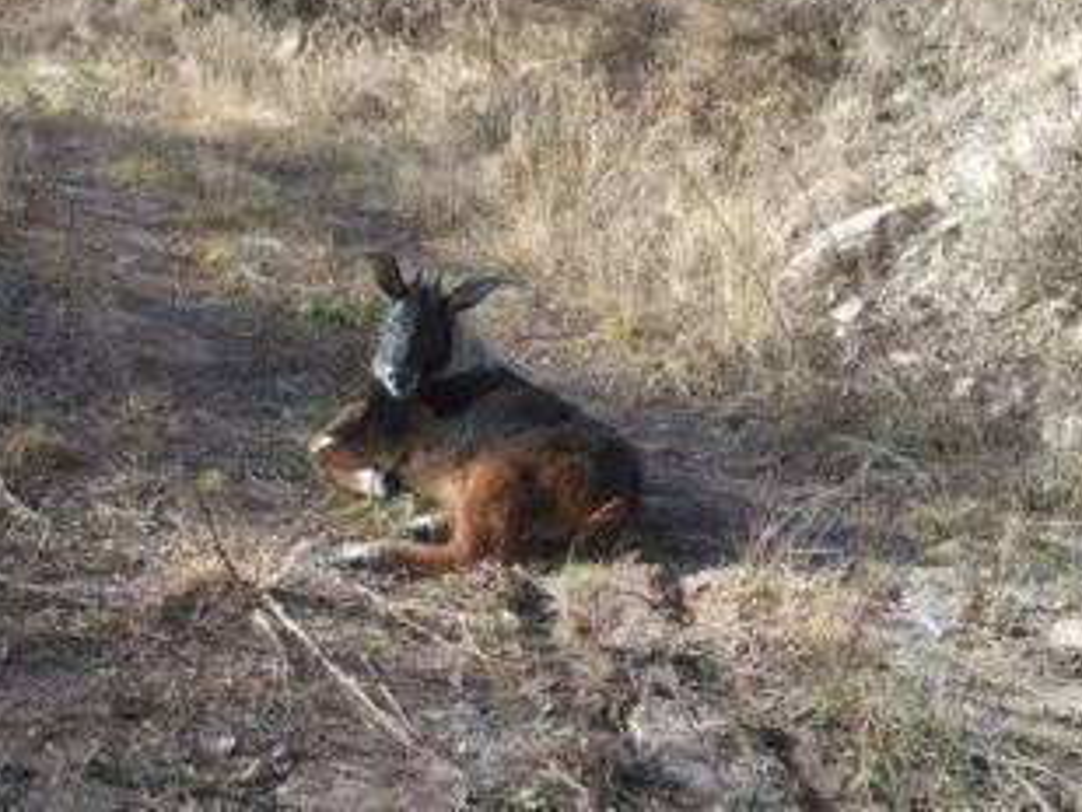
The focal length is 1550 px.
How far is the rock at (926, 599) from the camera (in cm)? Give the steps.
Edges: (930, 567), (930, 639)
Actual span ≈ 19.3 cm
Apparent span = 639 - 567 = 72 px
Distance from the camera = focal length × actual span / apparent span = 1550 × 19.3 / 72 = 415.5 cm
